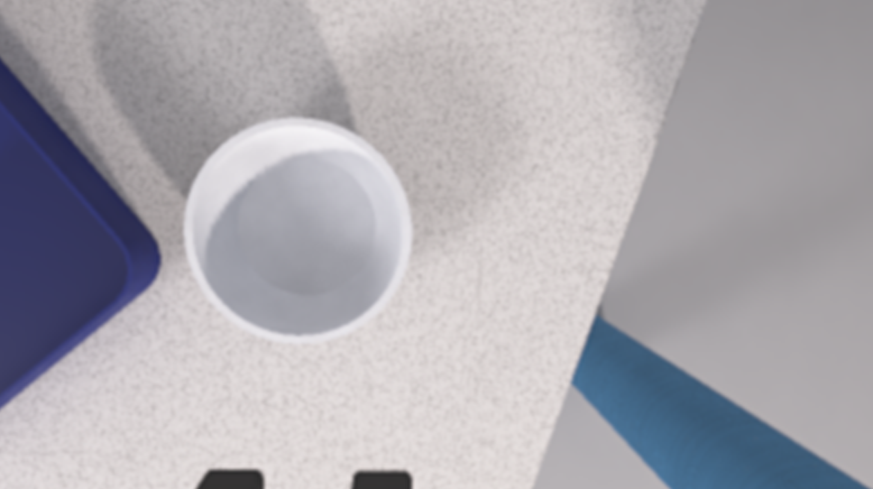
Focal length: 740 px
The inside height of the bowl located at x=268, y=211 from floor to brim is 3.8 cm.
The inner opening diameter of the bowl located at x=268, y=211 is 8.9 cm.
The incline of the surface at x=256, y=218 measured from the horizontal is 0°.
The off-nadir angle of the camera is 7°.
